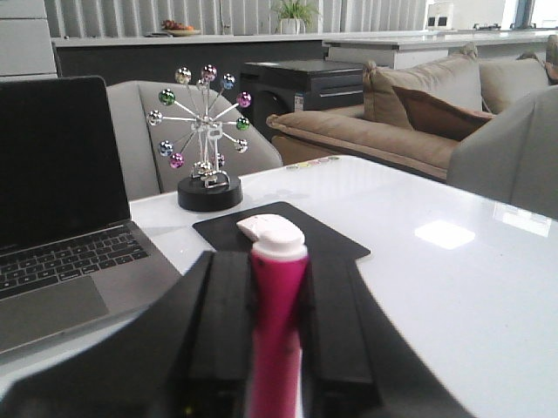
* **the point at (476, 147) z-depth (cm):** 97.5
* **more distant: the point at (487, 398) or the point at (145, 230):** point at (145, 230)
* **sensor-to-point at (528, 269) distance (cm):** 50.7
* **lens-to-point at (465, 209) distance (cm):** 67.1
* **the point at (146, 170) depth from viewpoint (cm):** 89.3
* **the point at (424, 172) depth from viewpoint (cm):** 135.0
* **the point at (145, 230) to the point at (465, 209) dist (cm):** 48.5
